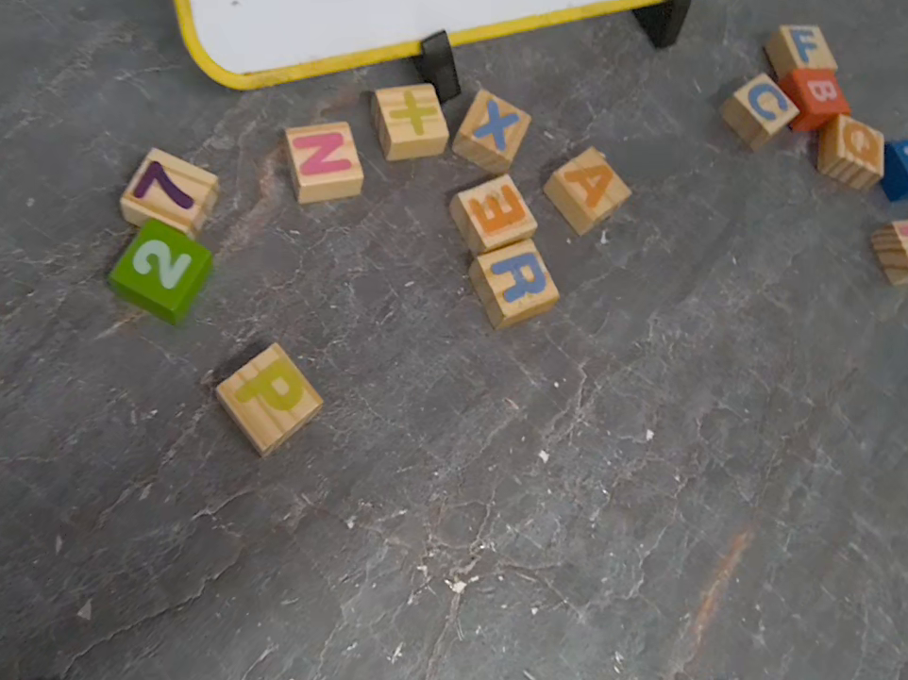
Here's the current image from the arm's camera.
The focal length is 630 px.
Prompt: The light-wood letter block @ (323, 152): how wide?
A: 3.1 cm
B: 5.8 cm
Response: A

Prompt: How far does the light-wood letter block @ (323, 152) lie from the point of view of this shot?
A: 121.5 cm
B: 75.1 cm
C: 28.6 cm
D: 46.3 cm
Response: C

